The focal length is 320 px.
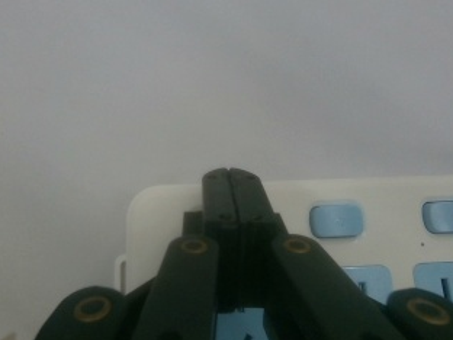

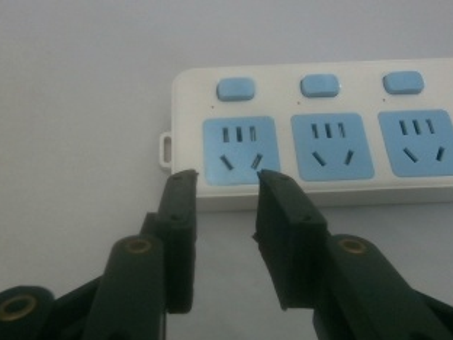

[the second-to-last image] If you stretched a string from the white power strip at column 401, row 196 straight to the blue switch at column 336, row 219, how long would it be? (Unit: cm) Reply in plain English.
The straight-line distance between the white power strip at column 401, row 196 and the blue switch at column 336, row 219 is 2.8 centimeters.
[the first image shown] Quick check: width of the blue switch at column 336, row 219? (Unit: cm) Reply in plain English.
The blue switch at column 336, row 219 is approximately 1.2 centimeters in width.
